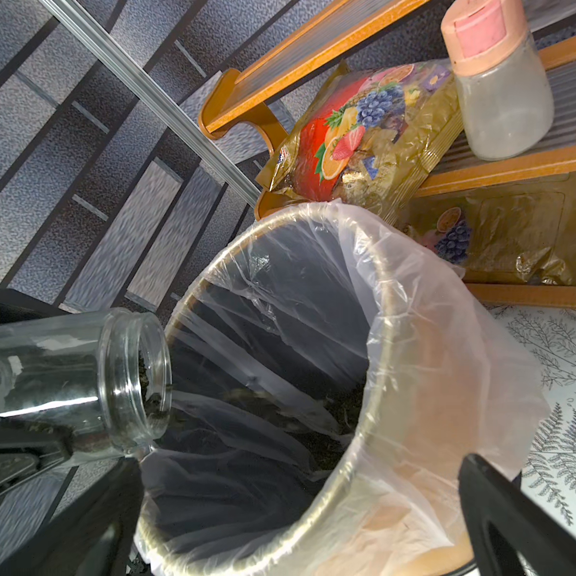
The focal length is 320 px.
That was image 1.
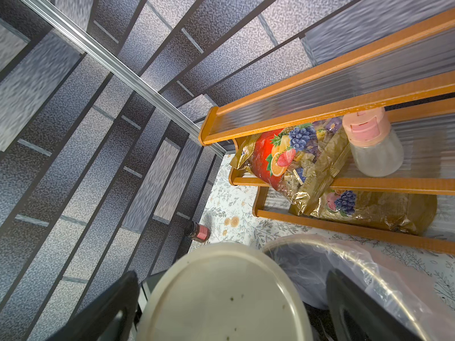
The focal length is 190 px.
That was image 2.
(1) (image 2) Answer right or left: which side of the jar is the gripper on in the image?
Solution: left
